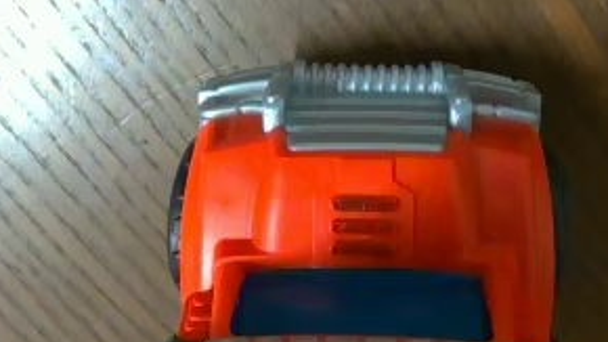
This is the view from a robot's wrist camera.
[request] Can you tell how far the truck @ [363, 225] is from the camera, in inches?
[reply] 3.6
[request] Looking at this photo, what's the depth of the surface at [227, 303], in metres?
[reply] 0.088
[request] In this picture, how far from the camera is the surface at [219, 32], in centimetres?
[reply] 13.2
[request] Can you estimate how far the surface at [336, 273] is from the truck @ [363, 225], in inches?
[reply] 0.3
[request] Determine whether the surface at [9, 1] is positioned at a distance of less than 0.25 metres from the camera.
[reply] yes
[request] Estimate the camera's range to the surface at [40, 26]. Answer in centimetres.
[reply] 13.7
